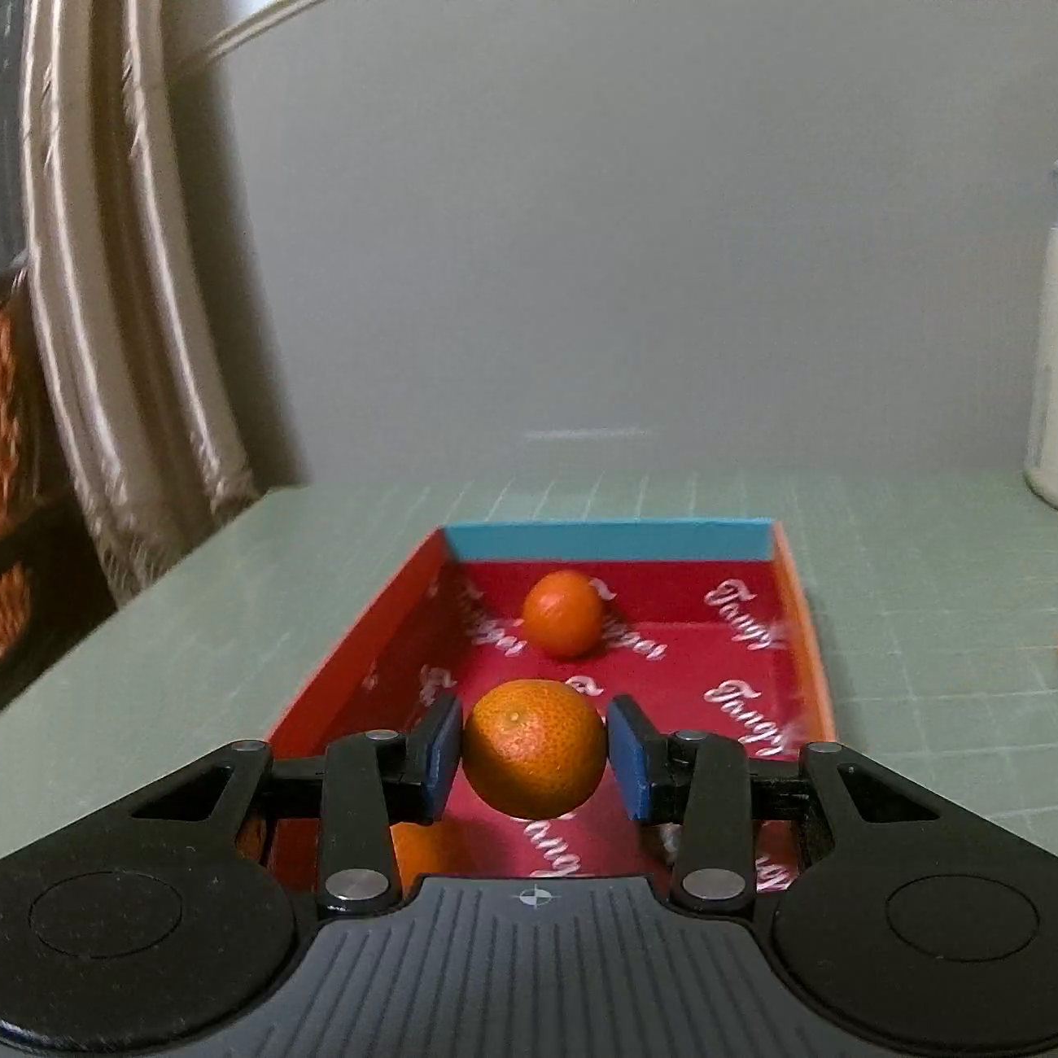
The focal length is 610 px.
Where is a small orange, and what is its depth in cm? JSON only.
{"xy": [534, 751], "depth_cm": 13.3}
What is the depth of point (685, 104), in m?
0.376
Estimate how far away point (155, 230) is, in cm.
47.2
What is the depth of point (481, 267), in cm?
49.6
